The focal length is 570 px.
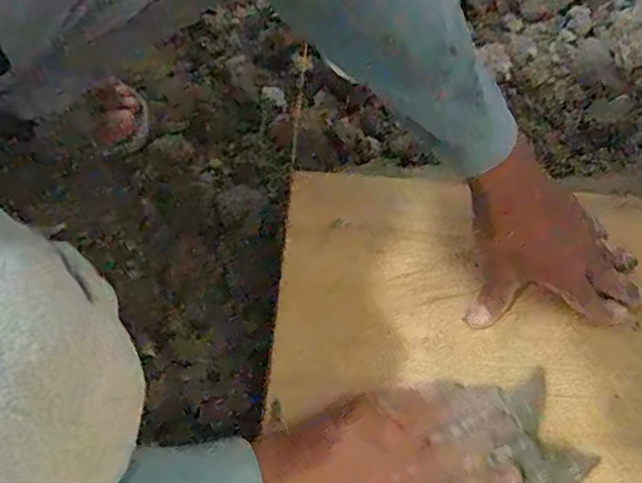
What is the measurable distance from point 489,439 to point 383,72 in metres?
0.254

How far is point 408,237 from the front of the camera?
19.28 inches

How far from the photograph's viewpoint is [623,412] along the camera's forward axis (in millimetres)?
417

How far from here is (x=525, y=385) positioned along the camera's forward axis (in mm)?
426

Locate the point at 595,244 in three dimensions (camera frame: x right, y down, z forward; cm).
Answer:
(22.7, 0.3, 45.2)

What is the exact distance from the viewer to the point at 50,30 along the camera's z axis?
41.6 centimetres

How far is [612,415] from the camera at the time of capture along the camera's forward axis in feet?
1.364

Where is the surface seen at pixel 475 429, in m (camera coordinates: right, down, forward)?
(0.111, 0.135, 0.388)

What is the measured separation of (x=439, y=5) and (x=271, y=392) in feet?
0.939

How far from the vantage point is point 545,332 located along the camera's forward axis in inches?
17.32

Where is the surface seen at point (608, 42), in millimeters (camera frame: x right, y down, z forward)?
(323, -219, 638)

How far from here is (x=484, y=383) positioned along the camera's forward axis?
16.57 inches

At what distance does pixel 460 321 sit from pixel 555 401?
98mm

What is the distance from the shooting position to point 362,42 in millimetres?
353

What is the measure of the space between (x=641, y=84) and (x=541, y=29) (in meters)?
0.129

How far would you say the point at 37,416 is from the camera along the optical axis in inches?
6.92

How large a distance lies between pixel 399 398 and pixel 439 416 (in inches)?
1.30
